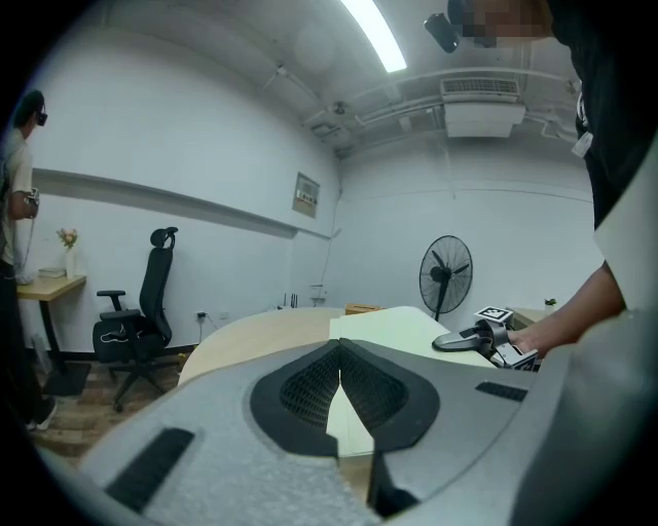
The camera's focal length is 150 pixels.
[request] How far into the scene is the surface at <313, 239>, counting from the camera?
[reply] Roughly 2.25 metres
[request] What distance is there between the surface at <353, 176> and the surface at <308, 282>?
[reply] Roughly 1.87 metres
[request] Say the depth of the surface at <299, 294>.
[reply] Roughly 2.16 metres
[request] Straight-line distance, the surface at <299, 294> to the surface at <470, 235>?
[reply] Roughly 2.33 metres
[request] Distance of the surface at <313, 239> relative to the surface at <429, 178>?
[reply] Roughly 1.84 metres
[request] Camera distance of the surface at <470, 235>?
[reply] Roughly 1.45 metres
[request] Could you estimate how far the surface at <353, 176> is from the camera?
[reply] Roughly 2.38 metres
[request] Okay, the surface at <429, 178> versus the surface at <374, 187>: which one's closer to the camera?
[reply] The surface at <429, 178>
